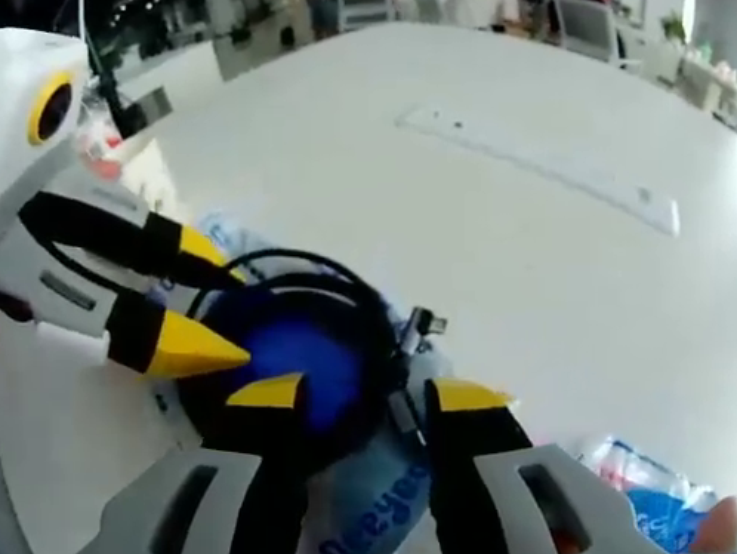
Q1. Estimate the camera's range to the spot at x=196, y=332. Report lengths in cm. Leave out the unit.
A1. 11.7

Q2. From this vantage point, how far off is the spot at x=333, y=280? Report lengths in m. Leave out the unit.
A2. 0.163

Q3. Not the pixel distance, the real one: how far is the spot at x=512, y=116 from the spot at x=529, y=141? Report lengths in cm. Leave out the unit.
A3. 5.6

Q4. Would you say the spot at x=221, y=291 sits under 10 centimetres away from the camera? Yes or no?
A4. no

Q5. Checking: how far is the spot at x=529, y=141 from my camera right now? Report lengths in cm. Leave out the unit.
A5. 25.4

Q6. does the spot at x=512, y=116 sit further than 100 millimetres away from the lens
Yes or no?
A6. yes

